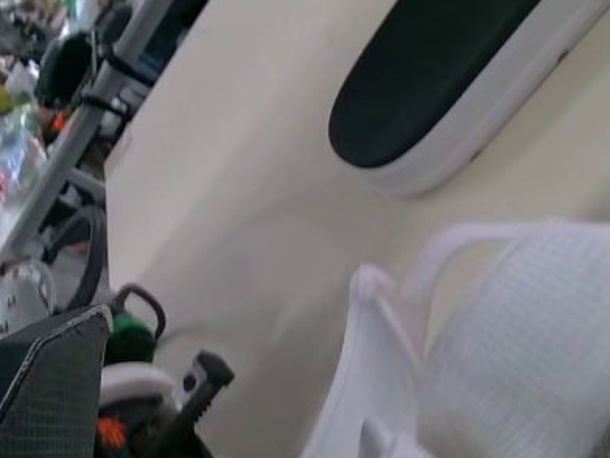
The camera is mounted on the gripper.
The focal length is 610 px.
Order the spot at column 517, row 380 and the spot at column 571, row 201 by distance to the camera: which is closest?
The spot at column 517, row 380.
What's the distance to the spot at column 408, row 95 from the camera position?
9 inches.
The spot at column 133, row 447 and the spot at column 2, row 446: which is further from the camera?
The spot at column 133, row 447.
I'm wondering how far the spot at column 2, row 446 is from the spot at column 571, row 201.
7 inches.
